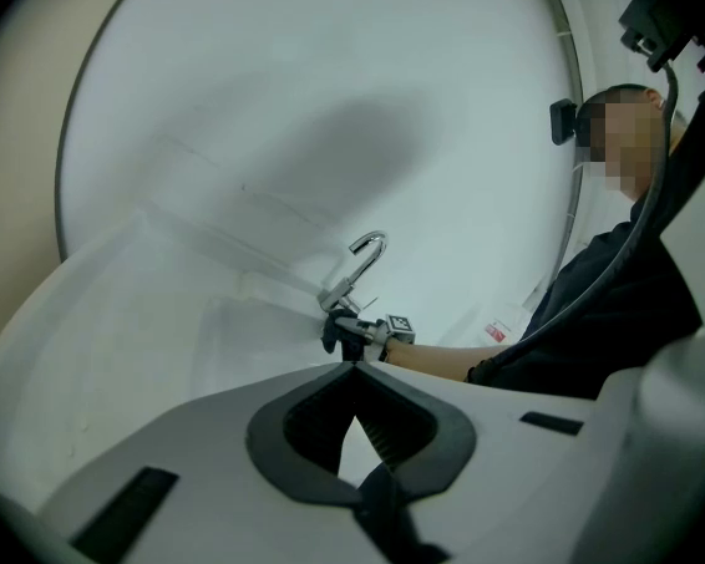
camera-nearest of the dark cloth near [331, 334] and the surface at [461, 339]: The dark cloth near [331, 334]
